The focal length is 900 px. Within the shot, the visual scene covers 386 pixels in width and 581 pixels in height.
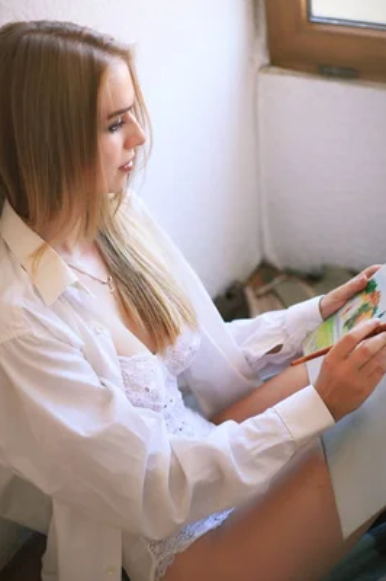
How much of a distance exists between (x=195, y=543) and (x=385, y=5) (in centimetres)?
106

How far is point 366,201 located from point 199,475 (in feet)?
2.97

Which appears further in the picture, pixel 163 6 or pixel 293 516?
pixel 163 6

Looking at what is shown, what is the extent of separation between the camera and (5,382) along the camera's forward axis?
116 centimetres

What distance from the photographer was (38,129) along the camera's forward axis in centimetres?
110

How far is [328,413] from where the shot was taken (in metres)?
1.22

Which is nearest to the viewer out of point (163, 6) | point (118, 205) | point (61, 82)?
point (61, 82)

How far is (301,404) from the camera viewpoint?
4.03 feet

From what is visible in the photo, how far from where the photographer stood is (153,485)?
3.89 ft

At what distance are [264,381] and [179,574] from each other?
40 centimetres

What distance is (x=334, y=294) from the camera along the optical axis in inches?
58.0

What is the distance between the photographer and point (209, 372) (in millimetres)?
1503

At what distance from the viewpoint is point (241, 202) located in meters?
1.97

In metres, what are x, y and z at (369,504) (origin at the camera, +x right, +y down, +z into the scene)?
(0.23, 0.28, 1.20)

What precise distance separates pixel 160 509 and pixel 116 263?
371mm

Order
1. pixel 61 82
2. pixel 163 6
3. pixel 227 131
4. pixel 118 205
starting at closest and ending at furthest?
pixel 61 82 < pixel 118 205 < pixel 163 6 < pixel 227 131

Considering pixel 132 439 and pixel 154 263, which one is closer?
pixel 132 439

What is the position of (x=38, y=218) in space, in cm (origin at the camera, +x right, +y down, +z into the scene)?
(-20, -9, 118)

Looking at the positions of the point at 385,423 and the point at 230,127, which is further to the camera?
the point at 230,127

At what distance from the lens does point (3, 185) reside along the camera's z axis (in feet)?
3.87

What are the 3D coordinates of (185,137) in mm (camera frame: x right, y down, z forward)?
(-15, -287, 1686)

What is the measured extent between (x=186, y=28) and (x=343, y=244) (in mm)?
643

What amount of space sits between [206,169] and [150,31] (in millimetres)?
364
